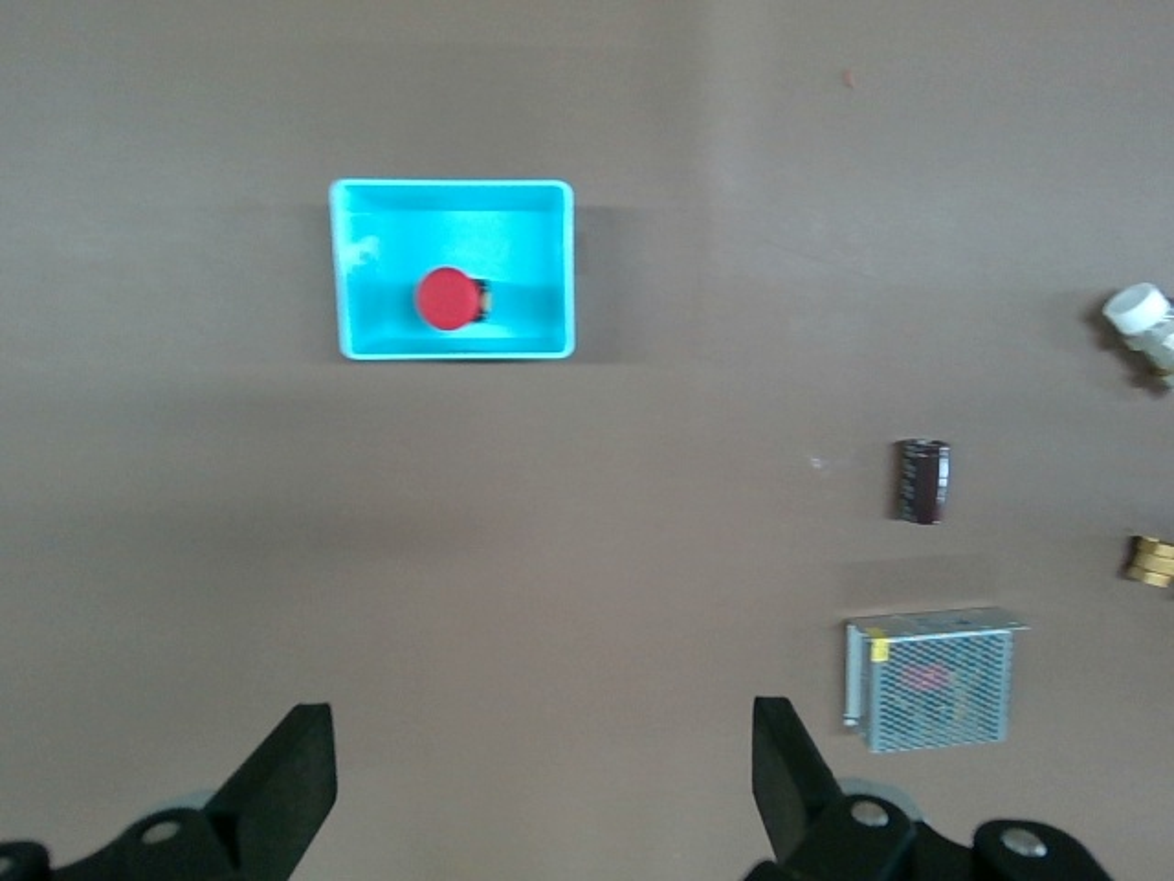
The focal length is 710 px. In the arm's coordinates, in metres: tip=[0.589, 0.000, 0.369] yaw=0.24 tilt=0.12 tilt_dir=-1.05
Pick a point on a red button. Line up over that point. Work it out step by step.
Red button: pixel (446, 294)
Where the gripper would land: (561, 429)
Offset right in the picture ≈ -0.066 m
Offset up in the picture ≈ 0.099 m
Picture right, in the arm's axes = (cos(yaw), sin(yaw)) = (cos(0.24), sin(0.24)) = (0.971, 0.238)
Picture up, in the arm's axes = (-sin(yaw), cos(yaw)) = (-0.238, 0.971)
Move = offset right * picture right + offset up * picture up = -0.066 * (0.971, 0.238) + 0.099 * (-0.238, 0.971) = (-0.088, 0.080) m
Goal = tip + move = (0.589, 0.000) + (-0.088, 0.080) = (0.501, 0.080) m
Length of the move = sqrt((-0.088)^2 + 0.080^2) = 0.119 m
Already lined up (within 0.02 m)? 0.119 >= 0.02, so no
